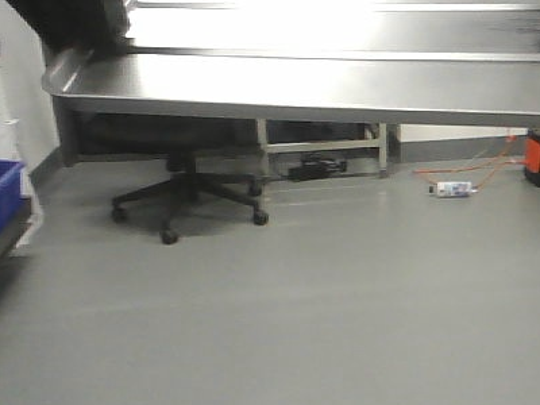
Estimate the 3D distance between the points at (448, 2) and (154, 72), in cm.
14.7
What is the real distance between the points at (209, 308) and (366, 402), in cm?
67.6
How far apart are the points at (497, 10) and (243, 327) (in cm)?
170.6
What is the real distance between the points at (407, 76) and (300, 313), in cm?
171.0
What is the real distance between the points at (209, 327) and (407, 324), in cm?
57.4
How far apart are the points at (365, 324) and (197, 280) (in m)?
0.62
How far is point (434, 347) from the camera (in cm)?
183.5
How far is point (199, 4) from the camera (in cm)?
33.7
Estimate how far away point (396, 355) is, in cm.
179.5
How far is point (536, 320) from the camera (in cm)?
195.4
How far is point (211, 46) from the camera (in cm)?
30.6
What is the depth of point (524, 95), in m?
0.27
